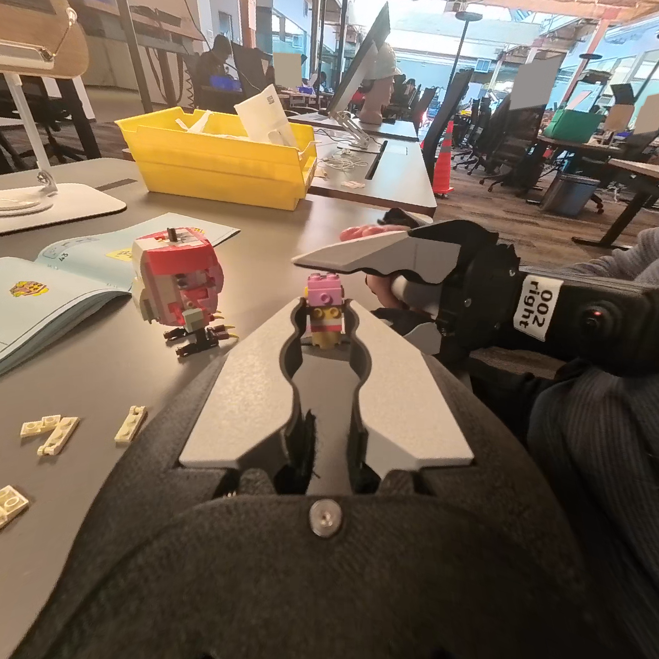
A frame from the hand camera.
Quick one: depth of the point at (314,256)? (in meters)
Looks like 0.140 m.

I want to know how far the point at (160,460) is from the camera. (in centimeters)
Somewhere near 6.3 cm.

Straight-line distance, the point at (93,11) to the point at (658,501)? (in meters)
2.704 m or so.

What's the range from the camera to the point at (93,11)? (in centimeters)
The point at (93,11) sits about 150.7 cm away.

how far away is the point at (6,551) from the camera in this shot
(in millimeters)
About 123 mm from the camera.

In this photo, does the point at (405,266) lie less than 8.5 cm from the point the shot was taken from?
no

